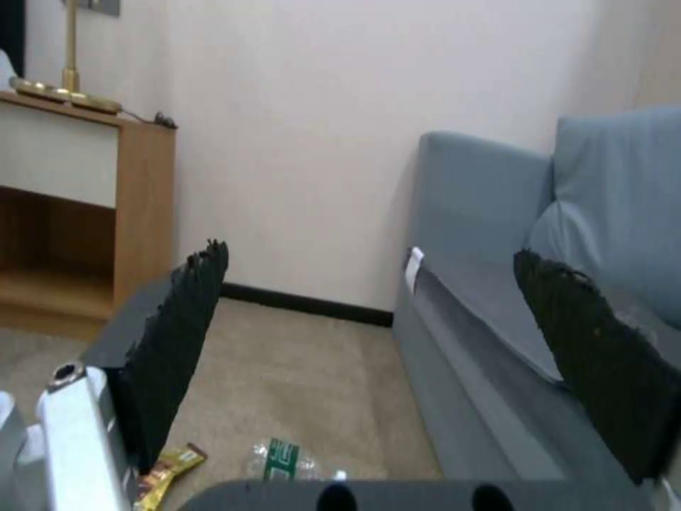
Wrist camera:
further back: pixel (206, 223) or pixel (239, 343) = pixel (206, 223)
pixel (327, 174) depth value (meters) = 1.26
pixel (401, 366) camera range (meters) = 1.13
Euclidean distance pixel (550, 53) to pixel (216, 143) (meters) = 1.22
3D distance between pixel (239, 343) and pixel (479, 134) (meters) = 1.00
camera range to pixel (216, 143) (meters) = 1.22
